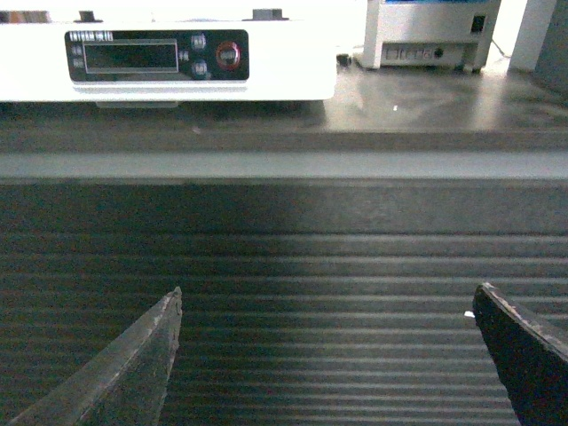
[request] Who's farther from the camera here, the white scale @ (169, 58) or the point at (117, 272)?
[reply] point at (117, 272)
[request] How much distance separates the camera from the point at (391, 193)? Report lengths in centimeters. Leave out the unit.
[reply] 29.5
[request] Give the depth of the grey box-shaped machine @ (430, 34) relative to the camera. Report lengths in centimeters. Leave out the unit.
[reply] 50.0
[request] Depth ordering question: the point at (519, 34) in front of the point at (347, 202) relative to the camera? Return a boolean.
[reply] false
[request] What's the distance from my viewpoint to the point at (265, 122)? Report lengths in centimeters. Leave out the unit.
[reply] 28.7
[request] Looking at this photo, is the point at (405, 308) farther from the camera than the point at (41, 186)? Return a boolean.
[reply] true
